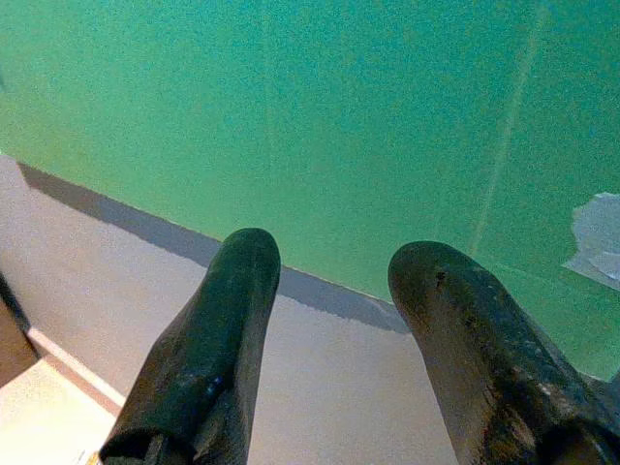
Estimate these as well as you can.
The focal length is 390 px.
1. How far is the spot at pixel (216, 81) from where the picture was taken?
215 millimeters
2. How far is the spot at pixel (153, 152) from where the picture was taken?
278 millimeters
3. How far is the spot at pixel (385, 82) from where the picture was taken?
163 millimeters
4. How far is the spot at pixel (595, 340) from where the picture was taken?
163 millimeters
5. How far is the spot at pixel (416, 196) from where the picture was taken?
178 millimeters
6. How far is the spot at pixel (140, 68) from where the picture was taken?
245 millimeters
